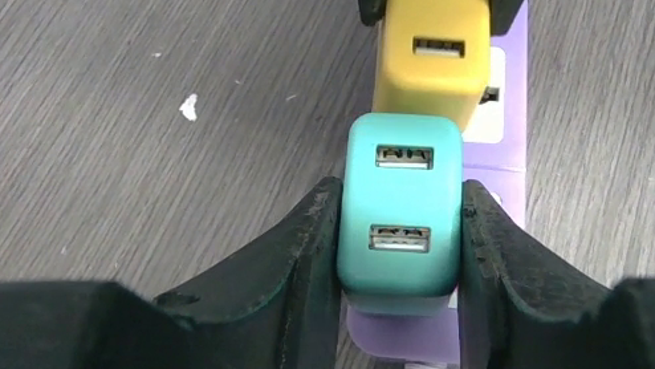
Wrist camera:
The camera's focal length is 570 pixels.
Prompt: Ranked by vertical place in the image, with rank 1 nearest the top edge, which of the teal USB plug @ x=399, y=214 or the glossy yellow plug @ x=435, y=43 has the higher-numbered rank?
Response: the teal USB plug

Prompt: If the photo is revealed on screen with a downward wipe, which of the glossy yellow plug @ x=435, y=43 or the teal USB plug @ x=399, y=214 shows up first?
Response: the glossy yellow plug

